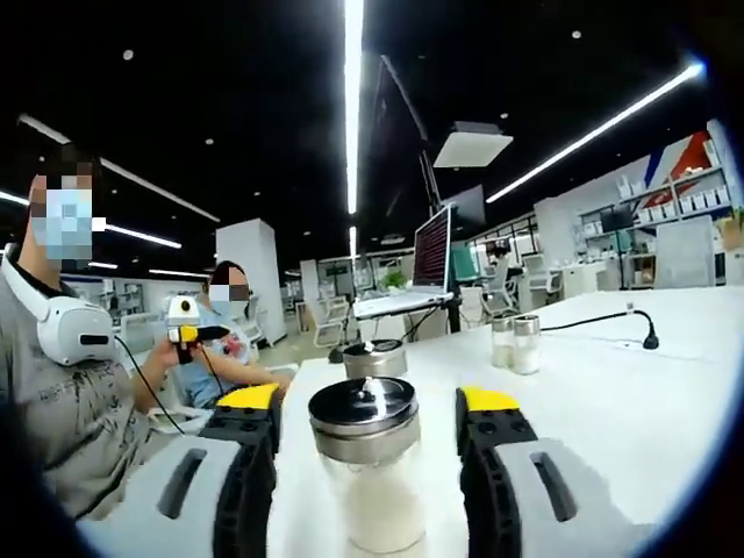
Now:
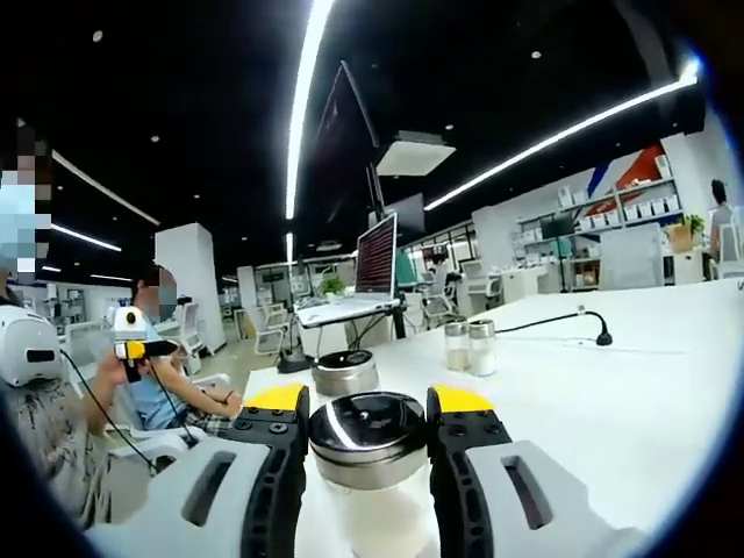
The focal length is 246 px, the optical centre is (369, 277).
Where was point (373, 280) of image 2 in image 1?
[429, 274]
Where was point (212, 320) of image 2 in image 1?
[273, 312]
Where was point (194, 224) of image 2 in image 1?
[256, 220]
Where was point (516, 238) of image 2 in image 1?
[578, 232]
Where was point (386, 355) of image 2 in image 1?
[437, 348]
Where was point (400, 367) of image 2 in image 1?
[447, 361]
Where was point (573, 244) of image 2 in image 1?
[633, 238]
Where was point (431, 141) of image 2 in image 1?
[488, 130]
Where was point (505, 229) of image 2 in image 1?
[566, 222]
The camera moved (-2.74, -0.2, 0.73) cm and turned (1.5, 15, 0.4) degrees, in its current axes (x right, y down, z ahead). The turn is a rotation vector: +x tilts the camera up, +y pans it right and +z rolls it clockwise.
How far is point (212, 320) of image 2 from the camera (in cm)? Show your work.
Same point in image 1: (273, 312)
Lens distortion: too large to triangulate
Depth by eye: about 393.2 cm
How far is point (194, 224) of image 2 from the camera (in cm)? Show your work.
Same point in image 1: (256, 220)
Lens distortion: too large to triangulate
Depth by eye: about 358.8 cm
